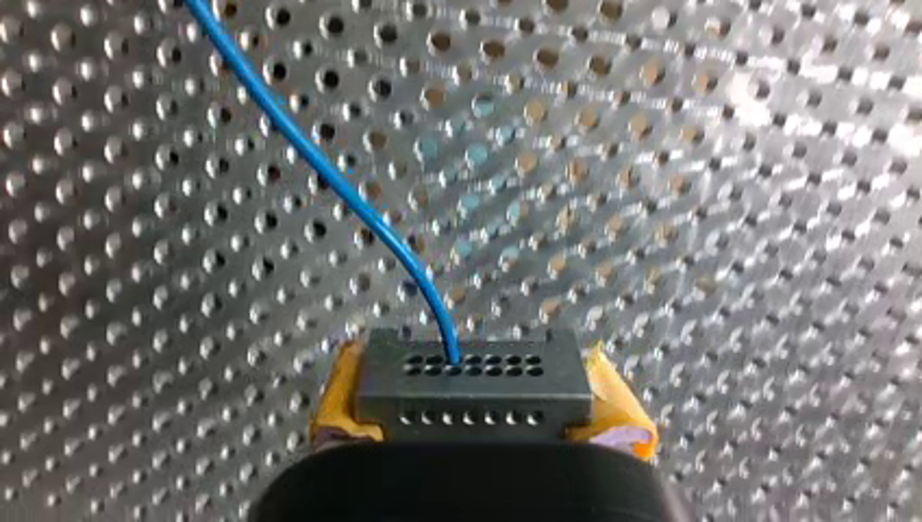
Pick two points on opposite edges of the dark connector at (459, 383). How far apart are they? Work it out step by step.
Real size ≈ 4.1 cm
Opposite edges: (356, 381), (590, 387)
Size in the image = √((590 - 356)² + (387 - 381)²) = 234 px
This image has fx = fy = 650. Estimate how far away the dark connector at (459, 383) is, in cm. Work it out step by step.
Depth = focal length × real size / size in the image = 650 × 4.1 / 234 = 11.4 cm
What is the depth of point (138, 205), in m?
0.27
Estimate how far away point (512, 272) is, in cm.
27.1
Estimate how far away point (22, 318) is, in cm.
27.9
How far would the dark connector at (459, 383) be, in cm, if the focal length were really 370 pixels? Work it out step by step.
Depth = focal length × real size / size in the image = 370 × 4.1 / 234 = 6.5 cm
